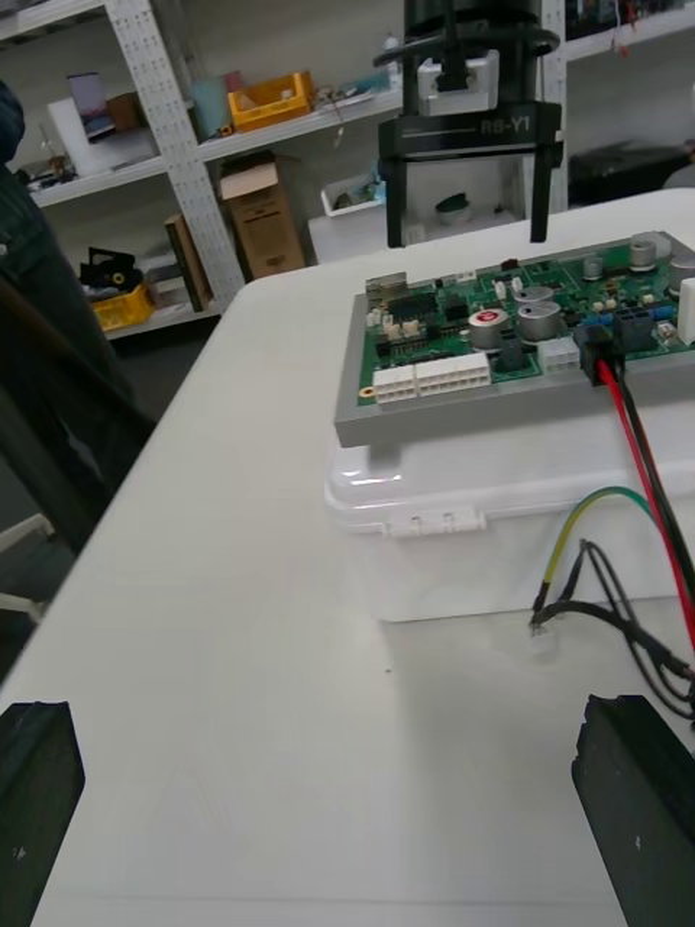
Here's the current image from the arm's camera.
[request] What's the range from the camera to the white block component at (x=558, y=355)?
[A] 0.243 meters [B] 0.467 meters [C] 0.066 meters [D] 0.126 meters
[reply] A
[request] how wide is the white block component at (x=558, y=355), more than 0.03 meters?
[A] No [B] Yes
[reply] A
